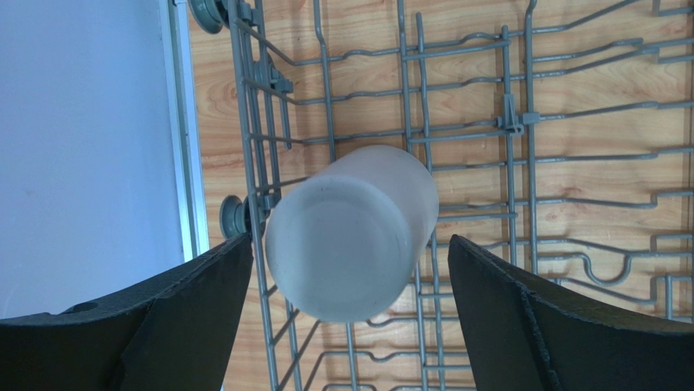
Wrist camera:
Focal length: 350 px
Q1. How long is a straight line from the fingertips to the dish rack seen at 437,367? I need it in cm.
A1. 18.6 cm.

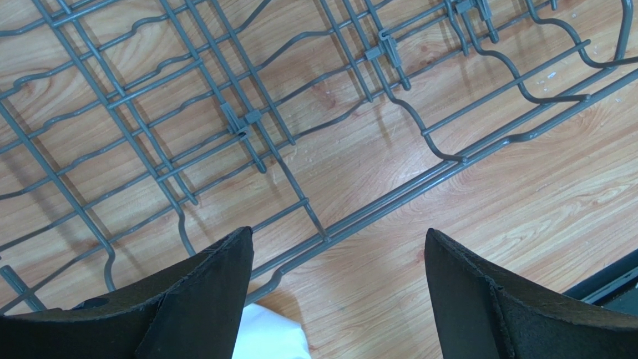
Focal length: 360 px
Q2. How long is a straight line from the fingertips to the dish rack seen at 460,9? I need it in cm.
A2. 24.0 cm.

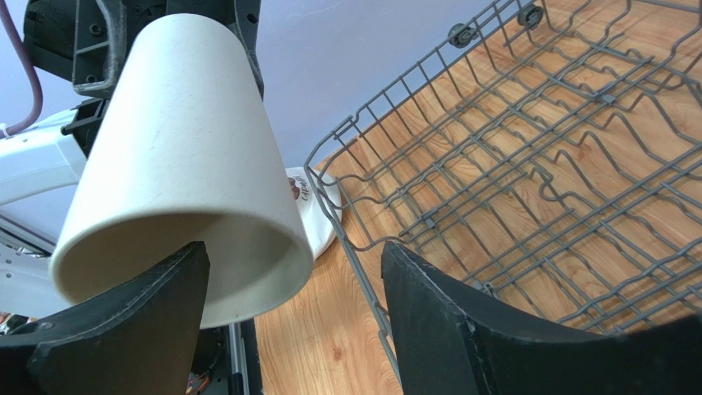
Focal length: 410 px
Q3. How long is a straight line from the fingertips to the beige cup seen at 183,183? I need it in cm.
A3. 5.1 cm.

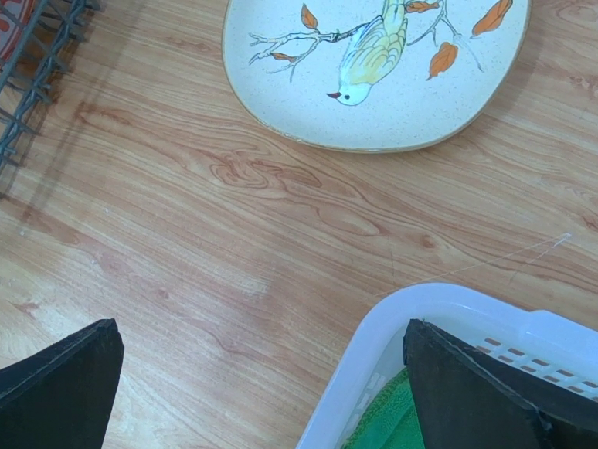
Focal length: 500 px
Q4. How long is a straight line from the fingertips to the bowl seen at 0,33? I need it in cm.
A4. 32.1 cm.

